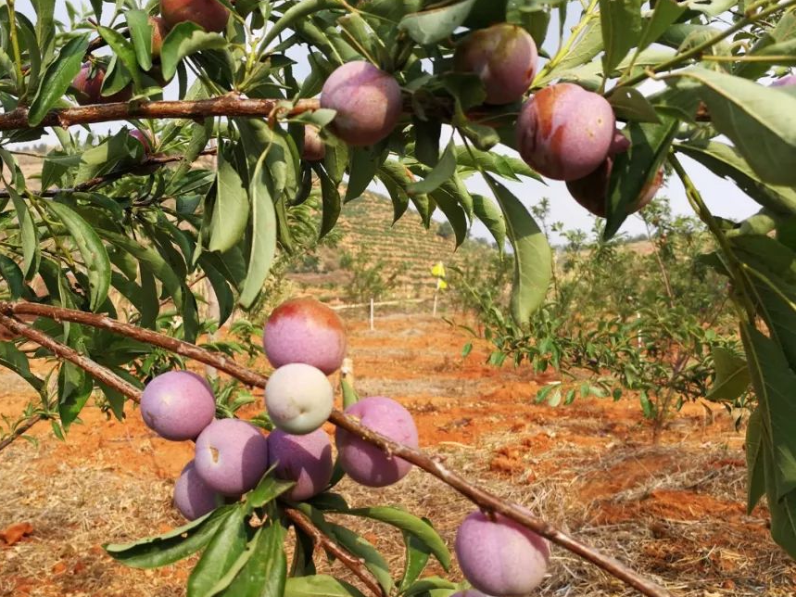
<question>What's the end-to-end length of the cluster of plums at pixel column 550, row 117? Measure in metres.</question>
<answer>Measured end to end, the cluster of plums at pixel column 550, row 117 is approximately 0.109 m.</answer>
